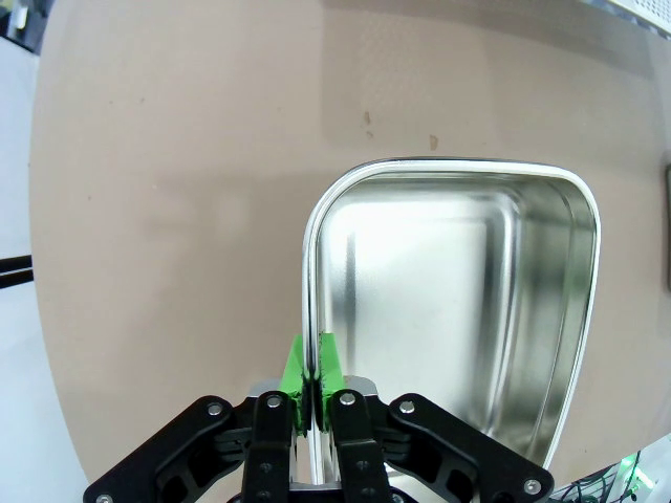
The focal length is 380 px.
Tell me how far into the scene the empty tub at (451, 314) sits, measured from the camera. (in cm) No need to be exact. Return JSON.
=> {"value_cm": 30}
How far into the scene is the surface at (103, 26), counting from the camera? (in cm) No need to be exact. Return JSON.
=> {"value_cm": 26}
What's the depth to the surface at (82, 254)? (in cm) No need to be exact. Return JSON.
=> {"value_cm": 29}
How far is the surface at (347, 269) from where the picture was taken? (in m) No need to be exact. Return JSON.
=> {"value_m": 0.29}
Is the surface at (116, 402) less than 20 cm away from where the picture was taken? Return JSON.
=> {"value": false}
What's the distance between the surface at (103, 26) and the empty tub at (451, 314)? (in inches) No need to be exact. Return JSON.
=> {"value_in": 16}
